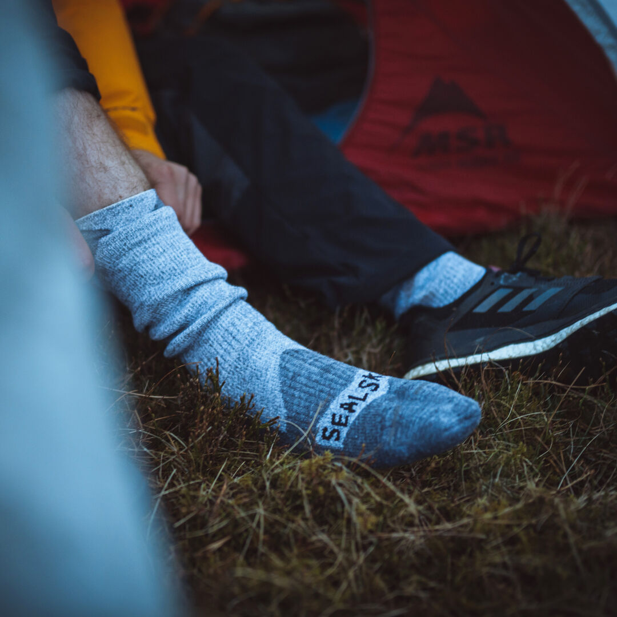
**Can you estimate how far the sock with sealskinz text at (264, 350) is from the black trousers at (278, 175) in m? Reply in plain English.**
Straight line: 0.249 meters.

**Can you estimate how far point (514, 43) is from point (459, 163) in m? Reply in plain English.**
Straight line: 0.183 meters.

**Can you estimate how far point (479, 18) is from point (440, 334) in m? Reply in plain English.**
Straight line: 0.507 meters.

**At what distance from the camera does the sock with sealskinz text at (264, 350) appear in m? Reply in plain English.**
Estimated at 0.635 meters.

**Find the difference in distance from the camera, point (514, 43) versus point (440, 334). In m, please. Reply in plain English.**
About 0.249 meters.

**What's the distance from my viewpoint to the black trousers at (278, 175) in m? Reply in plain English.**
It's about 0.788 meters away.

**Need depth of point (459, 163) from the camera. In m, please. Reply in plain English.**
The depth is 0.990 meters.

